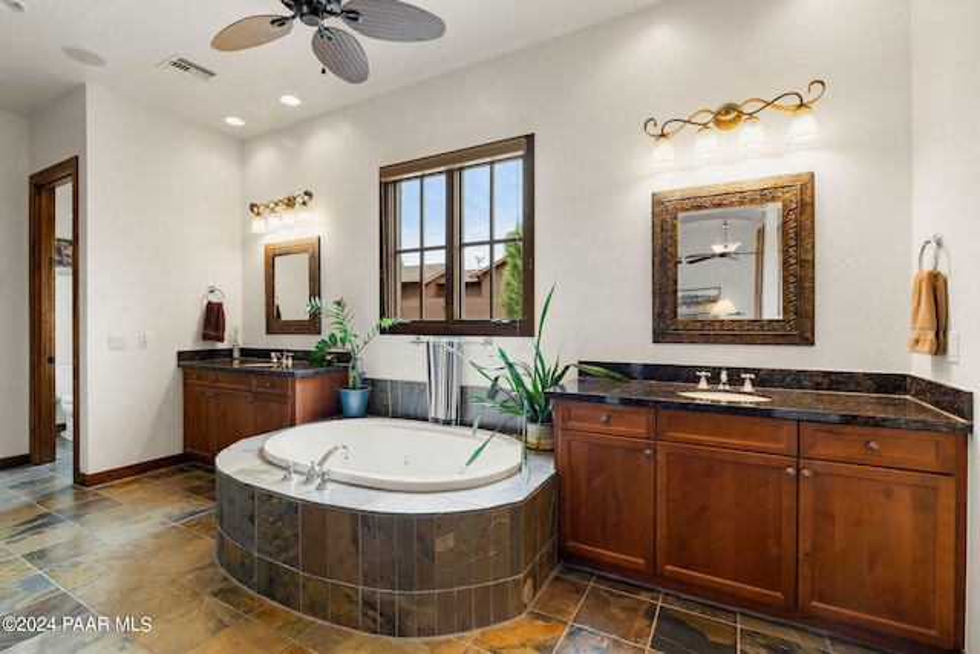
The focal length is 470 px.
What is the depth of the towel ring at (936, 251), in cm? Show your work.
Edge pixels: (940, 233), (931, 269)
Actual span ≈ 14.7 cm
Span in the image = √((940 - 931)² + (269 - 233)²) = 37 px
Distance = focal length × actual span / span in the image = 470 × 14.7 / 37 = 186.7 cm
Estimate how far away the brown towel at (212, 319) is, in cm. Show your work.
Edge pixels: (215, 301), (212, 342)
Actual span ≈ 36.1 cm
Span in the image = √((215 - 212)² + (342 - 301)²) = 41 px
Distance = focal length × actual span / span in the image = 470 × 36.1 / 41 = 413.8 cm
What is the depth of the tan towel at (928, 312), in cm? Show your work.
Edge pixels: (931, 269), (926, 355)
Actual span ≈ 32.5 cm
Span in the image = √((931 - 926)² + (355 - 269)²) = 86 px
Distance = focal length × actual span / span in the image = 470 × 32.5 / 86 = 177.6 cm
